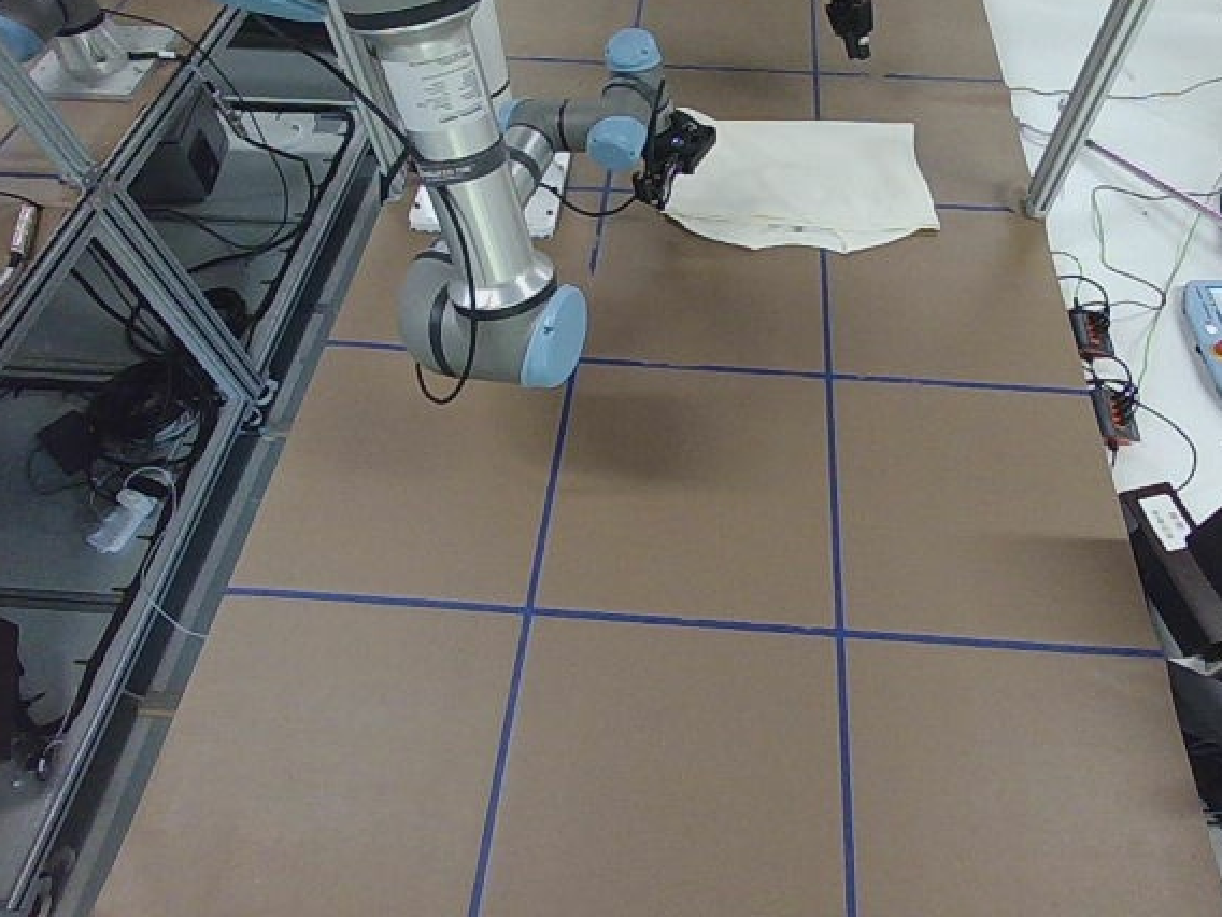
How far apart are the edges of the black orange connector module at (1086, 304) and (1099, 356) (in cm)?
9.3
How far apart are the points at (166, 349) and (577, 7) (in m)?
1.353
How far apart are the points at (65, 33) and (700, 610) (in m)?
1.713
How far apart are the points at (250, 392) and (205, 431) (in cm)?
15.7
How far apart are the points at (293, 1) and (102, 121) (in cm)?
132.4
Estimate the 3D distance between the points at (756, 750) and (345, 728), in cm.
48.6
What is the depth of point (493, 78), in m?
1.263
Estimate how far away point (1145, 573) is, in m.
1.090
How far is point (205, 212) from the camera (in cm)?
246.8
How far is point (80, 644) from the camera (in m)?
1.717
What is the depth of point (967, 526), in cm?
109.3
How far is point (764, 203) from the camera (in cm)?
145.0
